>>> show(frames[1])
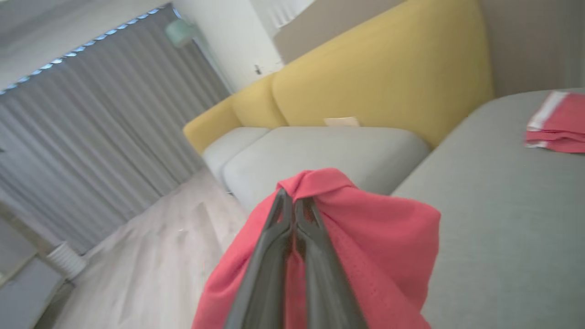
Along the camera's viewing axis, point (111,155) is 9.7 feet out.
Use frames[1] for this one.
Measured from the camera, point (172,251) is 5.5 feet away.
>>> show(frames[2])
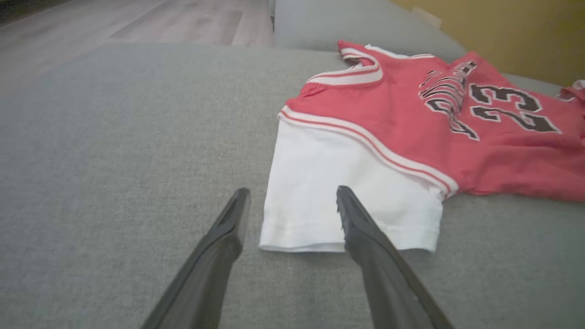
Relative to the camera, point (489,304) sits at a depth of 0.4 feet.
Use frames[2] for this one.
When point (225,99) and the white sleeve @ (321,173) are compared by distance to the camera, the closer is the white sleeve @ (321,173).
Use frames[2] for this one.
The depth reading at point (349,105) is 0.7 feet.
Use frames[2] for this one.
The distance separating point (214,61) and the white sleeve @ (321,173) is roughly 0.8 feet.
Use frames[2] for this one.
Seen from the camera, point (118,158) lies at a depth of 0.5 feet.
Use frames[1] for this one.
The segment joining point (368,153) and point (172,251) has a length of 5.4 feet.
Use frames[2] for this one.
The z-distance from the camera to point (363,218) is 0.3 feet.
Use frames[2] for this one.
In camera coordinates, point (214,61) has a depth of 1.0 feet.
